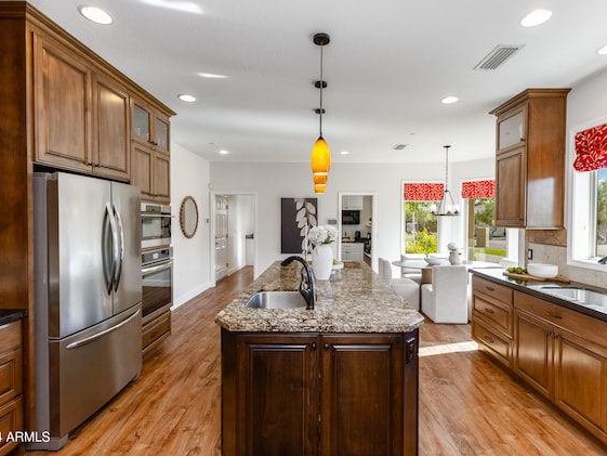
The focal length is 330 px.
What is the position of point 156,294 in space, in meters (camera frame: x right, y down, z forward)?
(-1.47, 0.66, 3.40)

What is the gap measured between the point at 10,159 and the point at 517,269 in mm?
4175

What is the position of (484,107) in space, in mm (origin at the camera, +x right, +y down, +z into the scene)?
(1983, -1315, 3546)

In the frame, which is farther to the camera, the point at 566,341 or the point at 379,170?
the point at 379,170

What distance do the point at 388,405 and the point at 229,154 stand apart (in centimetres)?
533

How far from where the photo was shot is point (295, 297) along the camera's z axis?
253cm

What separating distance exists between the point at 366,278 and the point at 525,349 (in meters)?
1.41

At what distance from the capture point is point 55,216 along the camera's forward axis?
6.82ft

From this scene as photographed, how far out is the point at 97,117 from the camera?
257cm

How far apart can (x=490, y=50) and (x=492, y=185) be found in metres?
4.67

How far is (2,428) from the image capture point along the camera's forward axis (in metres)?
1.92

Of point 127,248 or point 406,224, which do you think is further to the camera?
point 406,224

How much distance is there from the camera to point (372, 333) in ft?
5.68

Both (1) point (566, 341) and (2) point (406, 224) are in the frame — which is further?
(2) point (406, 224)

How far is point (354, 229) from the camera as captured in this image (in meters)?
9.54

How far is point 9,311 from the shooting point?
2026 millimetres

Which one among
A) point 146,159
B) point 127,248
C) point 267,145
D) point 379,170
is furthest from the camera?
point 379,170

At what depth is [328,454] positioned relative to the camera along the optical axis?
69.8 inches

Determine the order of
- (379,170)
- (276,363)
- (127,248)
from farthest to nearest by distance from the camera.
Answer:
(379,170) → (127,248) → (276,363)

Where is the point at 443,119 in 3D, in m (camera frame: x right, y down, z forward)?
(1.72, -1.33, 3.99)

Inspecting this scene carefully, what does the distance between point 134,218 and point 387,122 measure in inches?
121

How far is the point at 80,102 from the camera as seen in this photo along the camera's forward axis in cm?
240

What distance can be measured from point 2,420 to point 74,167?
60.8 inches
